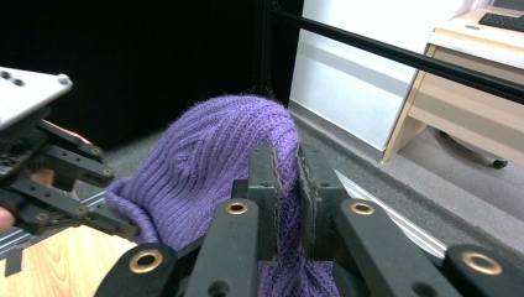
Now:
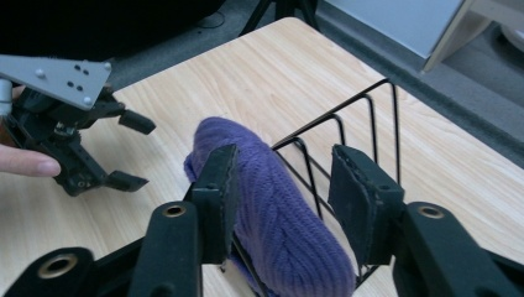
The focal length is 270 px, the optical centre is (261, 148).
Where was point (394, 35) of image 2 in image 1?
[354, 131]
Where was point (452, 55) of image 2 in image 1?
[405, 146]
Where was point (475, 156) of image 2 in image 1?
hidden
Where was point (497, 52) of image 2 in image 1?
[441, 144]
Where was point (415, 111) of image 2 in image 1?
hidden
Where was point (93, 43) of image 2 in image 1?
hidden
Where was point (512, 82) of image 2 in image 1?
[457, 170]
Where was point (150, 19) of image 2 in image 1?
[140, 118]
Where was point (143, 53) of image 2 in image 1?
[131, 147]
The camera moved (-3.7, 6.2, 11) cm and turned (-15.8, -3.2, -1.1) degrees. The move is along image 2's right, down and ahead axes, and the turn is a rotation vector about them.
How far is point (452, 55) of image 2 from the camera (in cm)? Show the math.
In image 1: (405, 146)
Lens distortion: small
Corrected for the turn = (405, 146) rotated by (15.8, 3.2, 1.1) degrees = (432, 71)
Disparity in x = 432 - 452 = -20 px
Pixels from centre = 432 - 261 = 171 px
Depth = (focal length · move right - pixels from centre · move ahead) / disparity = (270 · (-3.7) - 171 · 11) / (-20) = (-999 - 1881) / (-20) = -2880 / (-20) = 144.0 cm
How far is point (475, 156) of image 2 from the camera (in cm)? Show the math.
In image 1: hidden, so can't triangulate
Estimated depth ≈ 37.0 cm
